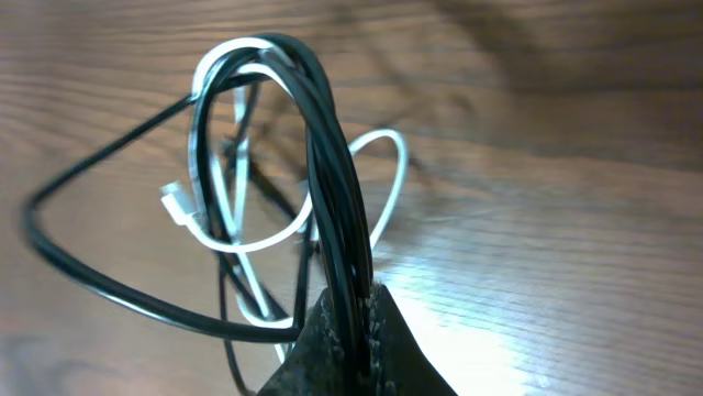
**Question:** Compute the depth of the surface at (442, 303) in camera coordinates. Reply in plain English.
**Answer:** Looks like 0.175 meters.

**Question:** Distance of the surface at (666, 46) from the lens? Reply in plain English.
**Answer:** The camera is 0.130 meters from the surface at (666, 46).

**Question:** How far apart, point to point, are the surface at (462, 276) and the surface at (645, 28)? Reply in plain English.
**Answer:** Around 0.122 meters, point to point.

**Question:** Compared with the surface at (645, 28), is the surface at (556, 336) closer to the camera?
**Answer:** No.

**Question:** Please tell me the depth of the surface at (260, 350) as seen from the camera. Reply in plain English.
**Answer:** It's 0.230 meters away.

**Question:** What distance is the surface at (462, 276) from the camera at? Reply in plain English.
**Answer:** 0.170 meters.

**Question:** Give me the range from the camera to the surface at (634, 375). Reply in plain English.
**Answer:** Its depth is about 0.143 meters.

